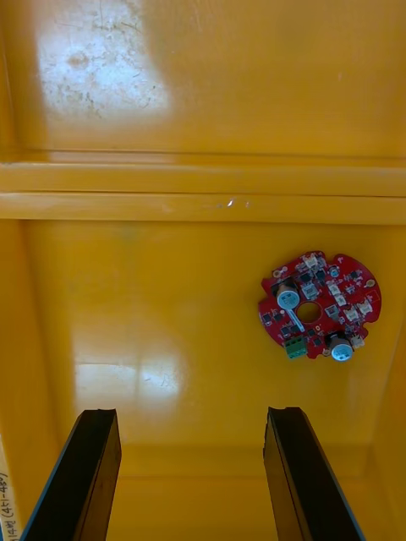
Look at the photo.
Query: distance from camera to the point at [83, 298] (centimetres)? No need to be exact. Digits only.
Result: 27
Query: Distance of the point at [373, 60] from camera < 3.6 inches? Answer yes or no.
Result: No
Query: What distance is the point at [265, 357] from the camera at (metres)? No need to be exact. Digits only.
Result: 0.28
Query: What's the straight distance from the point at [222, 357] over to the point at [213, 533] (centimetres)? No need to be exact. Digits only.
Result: 16
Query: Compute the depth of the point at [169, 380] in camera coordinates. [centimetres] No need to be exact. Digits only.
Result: 29
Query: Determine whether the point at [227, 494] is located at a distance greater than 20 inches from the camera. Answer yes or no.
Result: No
